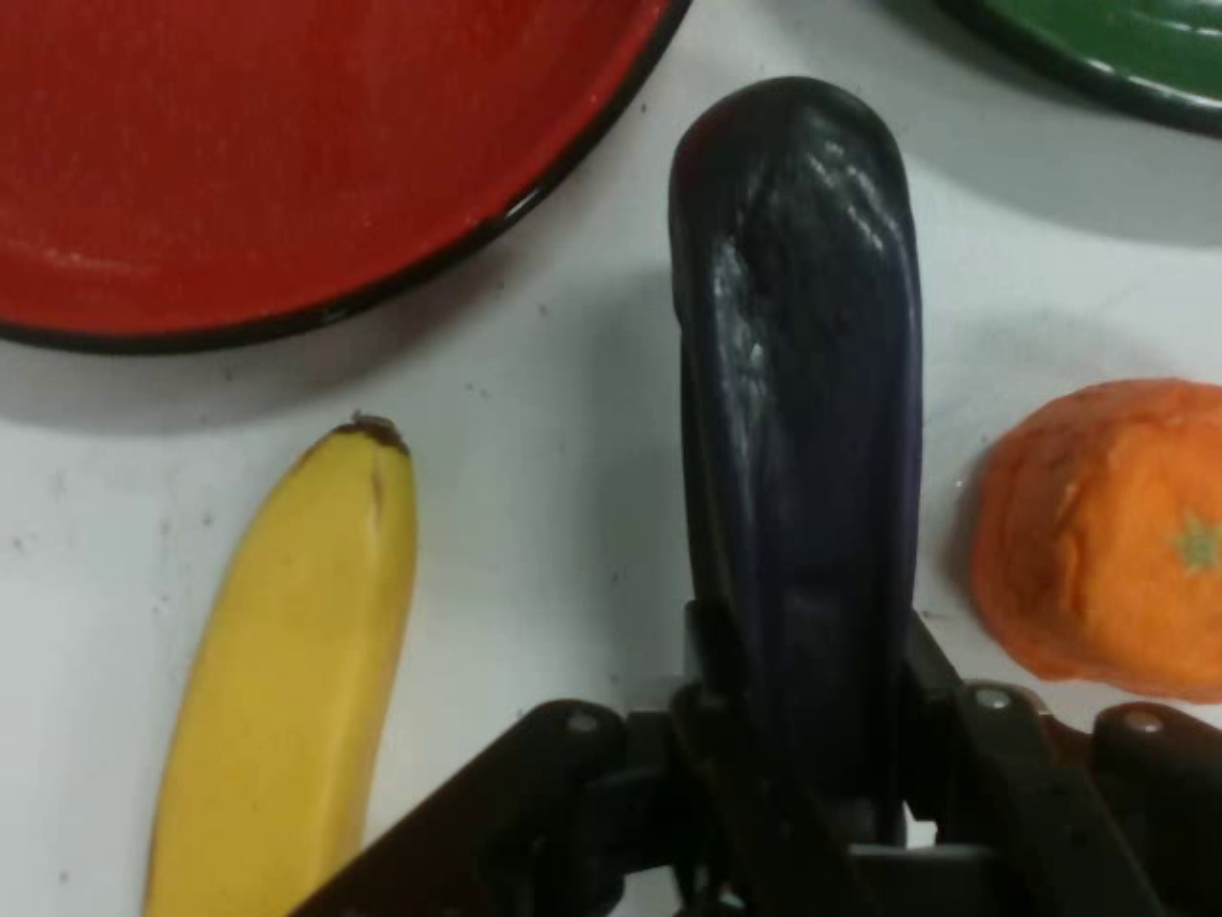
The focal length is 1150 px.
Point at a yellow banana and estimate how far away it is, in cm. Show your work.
Position in the image: (285, 688)
Edges: (198, 653), (390, 694)
Apparent size = √((390 - 198)² + (694 - 653)²) = 196 px
Real size ≈ 3.9 cm
Distance = focal length × real size / apparent size = 1150 × 3.9 / 196 = 22.9 cm
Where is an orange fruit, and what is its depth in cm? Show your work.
Position in the image: (1110, 535)
Edges: (1095, 384), (1095, 681)
Apparent size = 681 - 384 = 297 px
Real size ≈ 5.4 cm
Distance = focal length × real size / apparent size = 1150 × 5.4 / 297 = 20.9 cm
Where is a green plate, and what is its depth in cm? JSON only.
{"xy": [1129, 48], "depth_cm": 22.6}
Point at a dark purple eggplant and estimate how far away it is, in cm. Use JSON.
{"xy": [802, 440], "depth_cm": 15.5}
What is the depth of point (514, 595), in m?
0.251
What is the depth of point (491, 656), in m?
0.250
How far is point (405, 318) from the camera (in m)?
0.257
